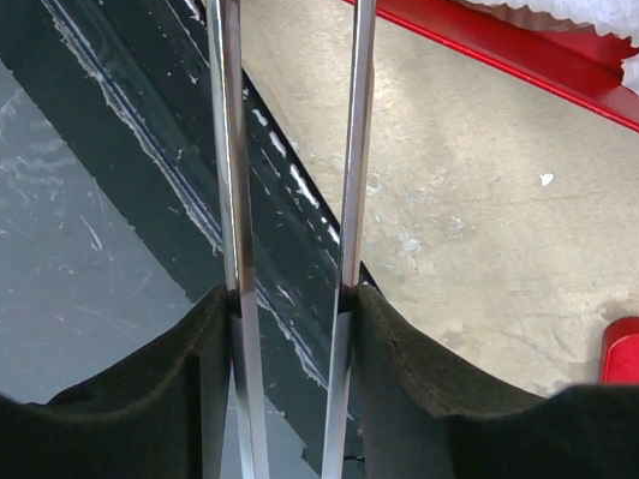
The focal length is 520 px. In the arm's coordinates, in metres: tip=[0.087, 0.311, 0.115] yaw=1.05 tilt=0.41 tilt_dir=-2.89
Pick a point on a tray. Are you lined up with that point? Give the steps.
Tray: at (567, 63)
Spot straight below the gripper: (364, 142)
Offset right in the picture: about 0.067 m
Offset up in the picture: about 0.051 m
Picture right, in the arm's axes = (cos(yaw), sin(yaw)) = (cos(1.05), sin(1.05)) = (0.498, 0.867)
Picture up, in the arm's axes = (-sin(yaw), cos(yaw)) = (-0.867, 0.498)
Move = offset right * picture right + offset up * picture up = 0.067 * (0.498, 0.867) + 0.051 * (-0.867, 0.498) = (-0.011, 0.083) m
Target = tip + move = (0.087, 0.311) + (-0.011, 0.083) = (0.076, 0.394) m
Length of the move = sqrt((-0.011)^2 + 0.083^2) = 0.084 m
Lined up (within 0.02 m)? 0.084 >= 0.02, so no
